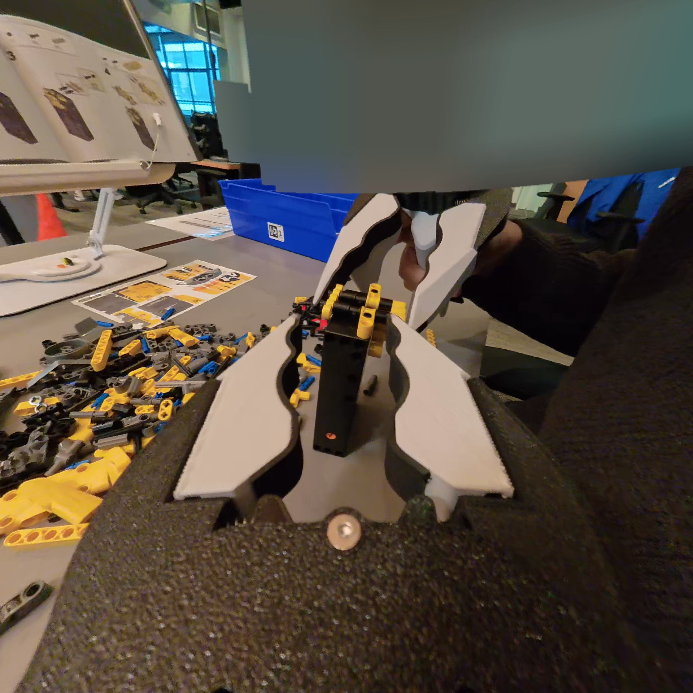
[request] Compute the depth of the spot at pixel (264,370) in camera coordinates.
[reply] 4in
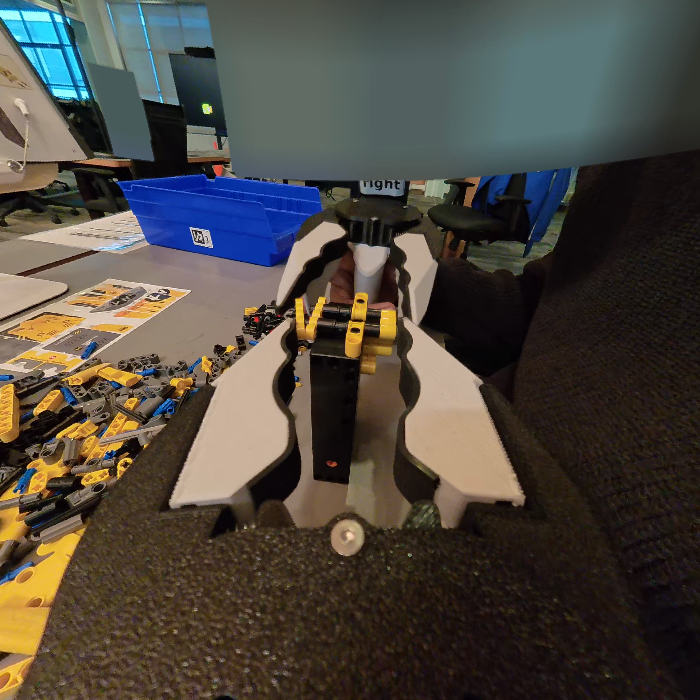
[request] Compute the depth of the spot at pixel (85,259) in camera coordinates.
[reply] 19in
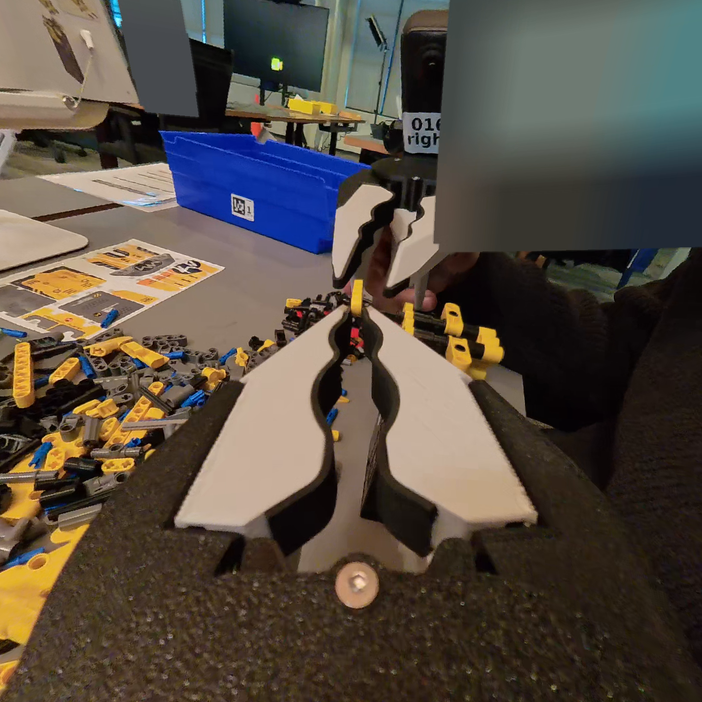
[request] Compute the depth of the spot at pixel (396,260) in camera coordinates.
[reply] 7in
